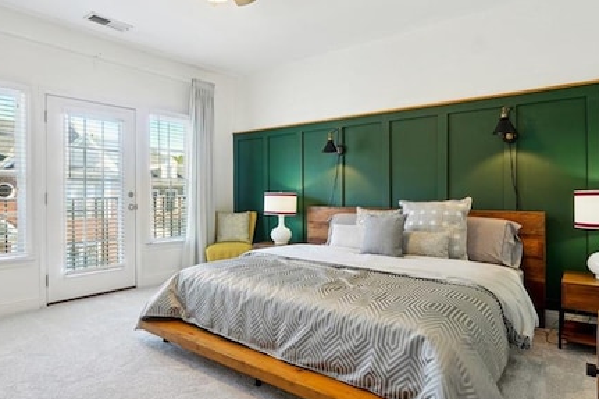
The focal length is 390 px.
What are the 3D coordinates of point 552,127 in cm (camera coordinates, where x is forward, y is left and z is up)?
(339, -217, 62)

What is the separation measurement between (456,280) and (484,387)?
2.85ft

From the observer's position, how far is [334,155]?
4.73 m

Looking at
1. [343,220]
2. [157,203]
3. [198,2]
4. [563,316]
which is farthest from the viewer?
[157,203]

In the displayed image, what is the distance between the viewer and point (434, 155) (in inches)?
157

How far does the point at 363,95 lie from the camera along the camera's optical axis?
4.49 metres

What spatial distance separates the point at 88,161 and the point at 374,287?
3.47 m

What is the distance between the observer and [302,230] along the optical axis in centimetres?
506

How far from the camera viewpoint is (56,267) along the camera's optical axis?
3989mm

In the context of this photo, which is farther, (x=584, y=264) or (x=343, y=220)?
(x=343, y=220)

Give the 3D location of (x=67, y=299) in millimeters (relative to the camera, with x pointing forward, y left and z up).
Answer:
(4079, 2463, -1061)

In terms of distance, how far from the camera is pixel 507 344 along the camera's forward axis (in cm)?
236

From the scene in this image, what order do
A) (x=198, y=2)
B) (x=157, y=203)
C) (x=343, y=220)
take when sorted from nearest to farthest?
1. (x=198, y=2)
2. (x=343, y=220)
3. (x=157, y=203)

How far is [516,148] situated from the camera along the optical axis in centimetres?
355

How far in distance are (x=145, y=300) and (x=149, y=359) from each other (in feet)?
5.14

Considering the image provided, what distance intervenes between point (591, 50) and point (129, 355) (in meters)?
4.28

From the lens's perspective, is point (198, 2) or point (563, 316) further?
point (198, 2)

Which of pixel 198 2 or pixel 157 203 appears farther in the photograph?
pixel 157 203

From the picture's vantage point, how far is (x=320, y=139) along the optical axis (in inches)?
192

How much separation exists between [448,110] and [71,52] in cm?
392

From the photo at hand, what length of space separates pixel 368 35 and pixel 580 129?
2.20 metres

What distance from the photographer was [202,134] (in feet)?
17.1

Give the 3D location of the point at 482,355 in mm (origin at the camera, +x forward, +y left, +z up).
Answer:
(1850, -867, -737)
